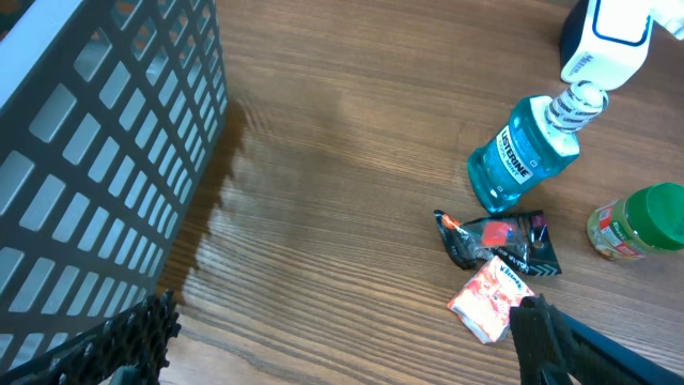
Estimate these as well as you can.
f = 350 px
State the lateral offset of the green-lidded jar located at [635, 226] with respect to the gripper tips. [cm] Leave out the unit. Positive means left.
-29.7
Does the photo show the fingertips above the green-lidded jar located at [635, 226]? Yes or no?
No.
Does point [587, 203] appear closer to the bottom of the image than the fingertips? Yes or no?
No.
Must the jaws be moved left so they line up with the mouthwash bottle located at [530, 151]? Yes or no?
No.
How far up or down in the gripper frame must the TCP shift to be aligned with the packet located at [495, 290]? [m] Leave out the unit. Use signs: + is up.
-0.167
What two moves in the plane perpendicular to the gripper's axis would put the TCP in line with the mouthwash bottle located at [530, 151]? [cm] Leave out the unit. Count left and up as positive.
-17.3, -3.2
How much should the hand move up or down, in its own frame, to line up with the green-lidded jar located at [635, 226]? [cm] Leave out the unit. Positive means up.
-11.0
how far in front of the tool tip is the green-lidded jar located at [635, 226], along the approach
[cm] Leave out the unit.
22.9
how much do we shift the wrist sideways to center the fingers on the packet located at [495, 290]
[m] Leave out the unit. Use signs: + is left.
-0.153
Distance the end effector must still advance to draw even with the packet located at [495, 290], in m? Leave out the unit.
0.198
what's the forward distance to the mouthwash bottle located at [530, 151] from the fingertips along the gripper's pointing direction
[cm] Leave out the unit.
23.2
